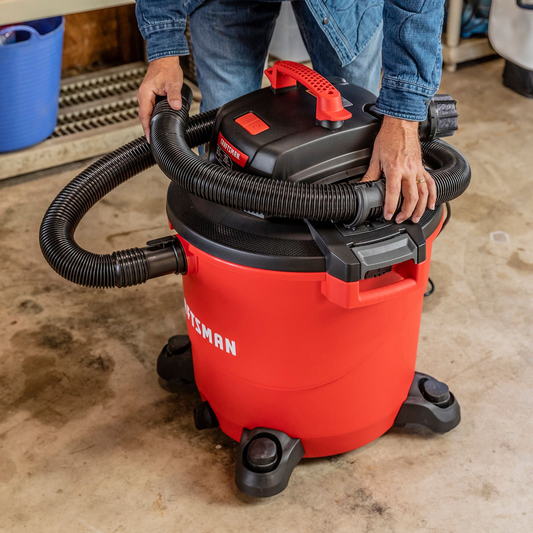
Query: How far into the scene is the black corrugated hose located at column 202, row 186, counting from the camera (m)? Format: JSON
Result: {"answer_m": 1.595}
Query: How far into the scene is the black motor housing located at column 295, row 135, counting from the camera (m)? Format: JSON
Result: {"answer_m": 1.642}
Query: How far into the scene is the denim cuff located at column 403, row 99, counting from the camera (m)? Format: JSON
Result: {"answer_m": 1.634}
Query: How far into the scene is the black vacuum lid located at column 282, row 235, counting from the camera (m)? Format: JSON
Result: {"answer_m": 1.632}
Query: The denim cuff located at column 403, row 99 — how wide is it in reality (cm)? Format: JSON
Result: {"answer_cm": 8.5}
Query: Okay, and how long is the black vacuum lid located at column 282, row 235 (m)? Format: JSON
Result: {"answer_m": 0.424}
